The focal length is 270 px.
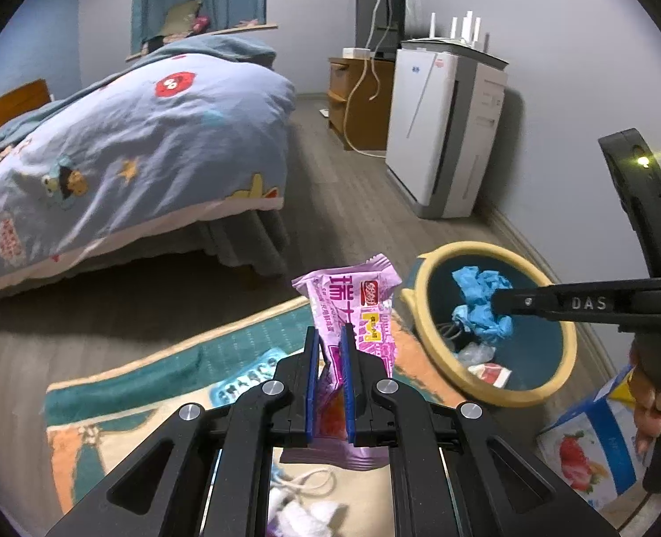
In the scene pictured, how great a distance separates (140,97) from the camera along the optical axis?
0.318 m

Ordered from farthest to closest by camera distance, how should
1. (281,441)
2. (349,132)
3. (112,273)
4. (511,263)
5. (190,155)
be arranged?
1. (349,132)
2. (112,273)
3. (511,263)
4. (190,155)
5. (281,441)

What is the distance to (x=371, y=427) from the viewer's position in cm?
6.7

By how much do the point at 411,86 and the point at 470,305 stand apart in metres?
0.864

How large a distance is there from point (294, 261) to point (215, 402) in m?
0.514

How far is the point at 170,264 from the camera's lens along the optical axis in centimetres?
69.8

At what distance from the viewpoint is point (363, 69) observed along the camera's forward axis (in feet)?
3.345

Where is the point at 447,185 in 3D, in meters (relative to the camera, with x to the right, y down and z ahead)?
(0.385, -0.274, 0.812)

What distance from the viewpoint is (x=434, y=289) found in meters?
0.387

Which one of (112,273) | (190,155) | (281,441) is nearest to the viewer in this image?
(281,441)

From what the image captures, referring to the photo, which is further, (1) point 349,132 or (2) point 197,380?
(1) point 349,132

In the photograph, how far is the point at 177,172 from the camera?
1.152ft

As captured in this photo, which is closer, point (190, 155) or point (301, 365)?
point (301, 365)

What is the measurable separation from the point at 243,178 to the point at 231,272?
1.241ft

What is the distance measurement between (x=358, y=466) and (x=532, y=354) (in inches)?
16.17

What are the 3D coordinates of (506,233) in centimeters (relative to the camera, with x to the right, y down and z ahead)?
(60.9, -12.2, 79.8)

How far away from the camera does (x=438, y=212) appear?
34.91 inches

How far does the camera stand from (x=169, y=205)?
372 mm

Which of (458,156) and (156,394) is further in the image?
(458,156)

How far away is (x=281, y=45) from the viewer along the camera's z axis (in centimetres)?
203.3

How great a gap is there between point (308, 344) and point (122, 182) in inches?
18.31

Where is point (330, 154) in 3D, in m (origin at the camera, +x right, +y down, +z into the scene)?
(-0.002, -0.572, 1.286)

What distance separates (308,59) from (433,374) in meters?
3.003
